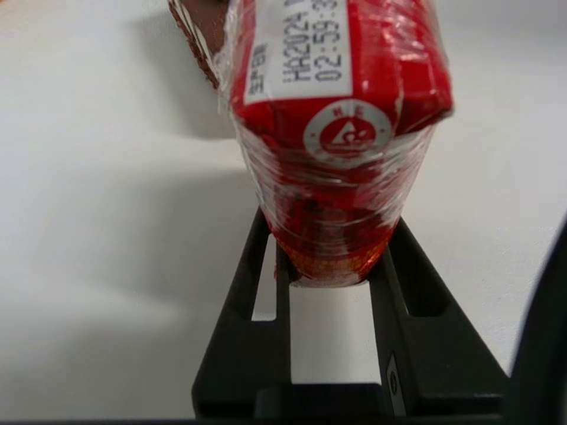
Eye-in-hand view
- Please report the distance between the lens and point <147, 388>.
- 13.8 centimetres
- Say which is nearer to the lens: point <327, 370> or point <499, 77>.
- Point <327, 370>
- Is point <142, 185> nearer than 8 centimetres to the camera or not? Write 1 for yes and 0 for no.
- 0
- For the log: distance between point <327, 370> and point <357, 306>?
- 2.5 centimetres
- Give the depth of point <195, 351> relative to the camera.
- 14.1 centimetres
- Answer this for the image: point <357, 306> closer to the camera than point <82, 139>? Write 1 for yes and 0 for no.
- 1
